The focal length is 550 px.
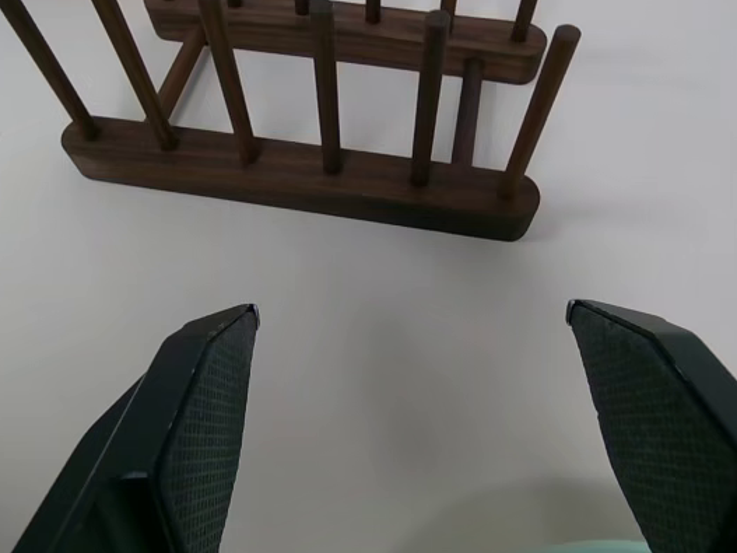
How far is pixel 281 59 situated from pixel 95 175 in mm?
108

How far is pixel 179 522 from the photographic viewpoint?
0.06m

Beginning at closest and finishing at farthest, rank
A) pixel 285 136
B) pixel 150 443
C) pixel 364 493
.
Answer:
pixel 150 443
pixel 364 493
pixel 285 136

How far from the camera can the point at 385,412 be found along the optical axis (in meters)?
0.19

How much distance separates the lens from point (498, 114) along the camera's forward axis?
255mm

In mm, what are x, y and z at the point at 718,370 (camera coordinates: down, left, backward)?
(12, -46, -73)

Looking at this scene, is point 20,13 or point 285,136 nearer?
point 20,13

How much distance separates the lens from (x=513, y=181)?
0.20 metres

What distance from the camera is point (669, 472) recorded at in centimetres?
7.4

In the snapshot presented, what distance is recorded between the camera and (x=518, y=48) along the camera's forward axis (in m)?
0.26

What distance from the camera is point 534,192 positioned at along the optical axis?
21.1cm

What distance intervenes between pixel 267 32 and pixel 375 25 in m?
0.05

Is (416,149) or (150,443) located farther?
(416,149)

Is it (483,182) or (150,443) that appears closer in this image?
(150,443)

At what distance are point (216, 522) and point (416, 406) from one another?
118 mm

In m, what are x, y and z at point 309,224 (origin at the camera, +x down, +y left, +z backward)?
(-0.021, 0.024, -0.228)

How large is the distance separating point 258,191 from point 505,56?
133 millimetres

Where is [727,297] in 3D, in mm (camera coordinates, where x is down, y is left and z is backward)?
(8, -134, -207)

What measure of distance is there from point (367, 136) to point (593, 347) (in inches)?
6.92

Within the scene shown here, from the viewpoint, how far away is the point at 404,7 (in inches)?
11.33

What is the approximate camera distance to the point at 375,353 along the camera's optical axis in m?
0.20

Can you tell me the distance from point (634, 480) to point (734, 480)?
22 millimetres

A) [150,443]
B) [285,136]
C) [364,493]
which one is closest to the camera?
[150,443]
